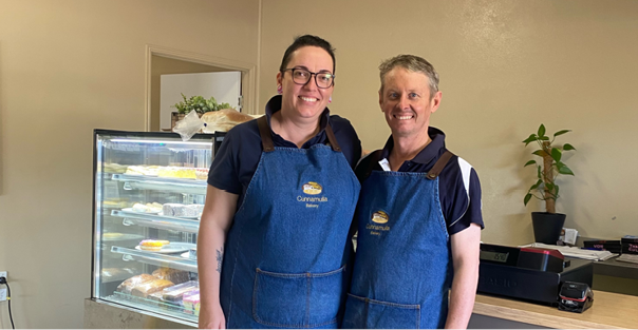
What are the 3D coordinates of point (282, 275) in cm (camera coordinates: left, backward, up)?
(11, -158, -33)

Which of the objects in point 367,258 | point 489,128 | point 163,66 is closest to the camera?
point 367,258

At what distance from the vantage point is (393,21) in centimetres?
447

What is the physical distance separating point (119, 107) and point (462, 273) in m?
3.39

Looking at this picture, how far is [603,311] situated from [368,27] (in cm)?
341

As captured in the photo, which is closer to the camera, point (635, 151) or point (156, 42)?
point (635, 151)

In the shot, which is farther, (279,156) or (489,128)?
(489,128)

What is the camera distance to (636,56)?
11.2 feet

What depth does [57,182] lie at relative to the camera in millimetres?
3811

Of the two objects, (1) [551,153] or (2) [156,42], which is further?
(2) [156,42]

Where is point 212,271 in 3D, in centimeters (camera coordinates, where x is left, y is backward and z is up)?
(34, -170, -34)

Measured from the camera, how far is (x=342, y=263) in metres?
1.67

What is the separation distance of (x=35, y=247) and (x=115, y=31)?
1695 millimetres

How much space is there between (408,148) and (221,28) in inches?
145

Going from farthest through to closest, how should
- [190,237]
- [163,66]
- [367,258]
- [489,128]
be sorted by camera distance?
[163,66]
[489,128]
[190,237]
[367,258]

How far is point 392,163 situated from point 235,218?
0.52 meters

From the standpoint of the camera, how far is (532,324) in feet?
5.46

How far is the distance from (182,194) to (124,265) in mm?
648

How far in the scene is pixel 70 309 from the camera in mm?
3941

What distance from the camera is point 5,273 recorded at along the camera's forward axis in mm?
3568

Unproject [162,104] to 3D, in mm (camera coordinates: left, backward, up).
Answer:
(1613, -5496, 619)

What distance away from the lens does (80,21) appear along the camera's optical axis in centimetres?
388

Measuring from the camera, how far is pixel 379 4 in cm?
455
